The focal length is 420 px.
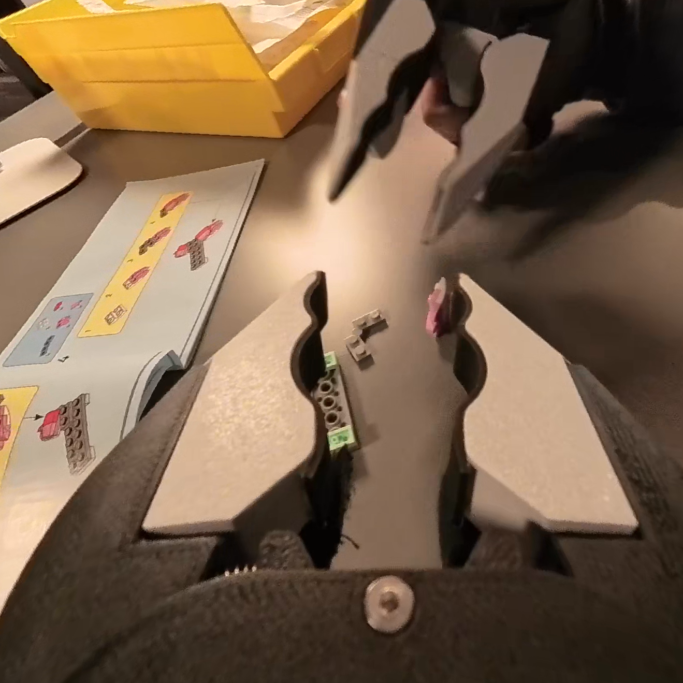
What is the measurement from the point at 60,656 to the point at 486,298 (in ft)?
0.347

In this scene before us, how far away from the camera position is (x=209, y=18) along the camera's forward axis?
287 mm

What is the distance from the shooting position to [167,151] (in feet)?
1.318

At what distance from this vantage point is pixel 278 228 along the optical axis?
0.287 m

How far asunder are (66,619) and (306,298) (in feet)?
0.266

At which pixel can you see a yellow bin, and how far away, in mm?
[177, 55], 331 mm

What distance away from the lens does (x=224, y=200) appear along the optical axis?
0.322m

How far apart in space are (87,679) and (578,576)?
6.0 cm

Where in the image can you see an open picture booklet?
[138,255]

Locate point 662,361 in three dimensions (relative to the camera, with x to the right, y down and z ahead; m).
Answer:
(0.136, 0.008, 0.160)

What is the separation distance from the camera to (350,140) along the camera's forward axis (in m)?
0.178

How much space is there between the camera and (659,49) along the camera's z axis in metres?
0.215

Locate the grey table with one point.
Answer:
(274, 243)

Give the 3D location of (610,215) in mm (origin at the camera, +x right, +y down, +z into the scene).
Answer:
(152, -72, 212)

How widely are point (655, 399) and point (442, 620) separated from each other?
15.3cm

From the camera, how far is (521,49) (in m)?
0.166

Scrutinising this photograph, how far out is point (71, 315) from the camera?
11.24 inches
